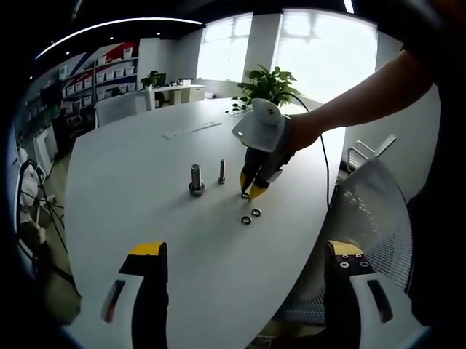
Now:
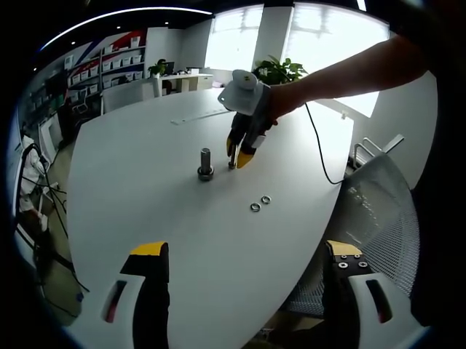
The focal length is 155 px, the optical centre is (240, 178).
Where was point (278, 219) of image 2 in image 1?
[269, 230]
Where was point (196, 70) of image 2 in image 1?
[188, 81]
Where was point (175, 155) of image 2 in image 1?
[168, 171]
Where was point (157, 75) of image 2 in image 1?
[150, 87]
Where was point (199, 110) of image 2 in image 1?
[191, 124]
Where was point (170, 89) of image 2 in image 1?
[162, 101]
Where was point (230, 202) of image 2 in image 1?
[222, 216]
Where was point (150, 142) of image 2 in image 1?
[143, 157]
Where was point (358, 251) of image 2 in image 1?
on the gripper
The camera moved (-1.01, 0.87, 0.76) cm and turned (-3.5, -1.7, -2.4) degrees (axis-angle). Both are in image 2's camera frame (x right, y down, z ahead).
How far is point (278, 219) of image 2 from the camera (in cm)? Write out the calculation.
In image 1: (269, 230)
Lens distortion: small
Corrected for the turn = (269, 230) rotated by (3.5, 1.7, 2.4) degrees = (271, 221)
Shift in x = 271 − 278 = -7 px, too small to triangulate
Depth ≈ 26.9 cm
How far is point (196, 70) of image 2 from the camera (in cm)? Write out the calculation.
In image 1: (188, 81)
Lens distortion: too large to triangulate
Depth ≈ 290.4 cm
